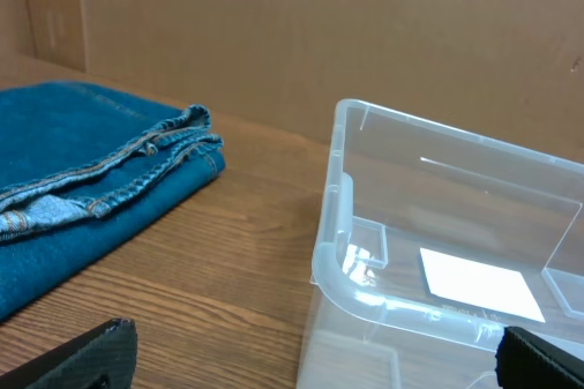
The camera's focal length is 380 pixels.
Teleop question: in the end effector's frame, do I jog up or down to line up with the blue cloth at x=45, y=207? down
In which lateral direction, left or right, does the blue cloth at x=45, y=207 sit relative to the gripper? left
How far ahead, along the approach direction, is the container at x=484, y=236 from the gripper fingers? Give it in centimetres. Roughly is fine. 31
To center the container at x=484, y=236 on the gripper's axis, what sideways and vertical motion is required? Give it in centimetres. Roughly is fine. 20 right and 15 down
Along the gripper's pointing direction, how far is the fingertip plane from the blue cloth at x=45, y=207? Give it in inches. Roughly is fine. 7
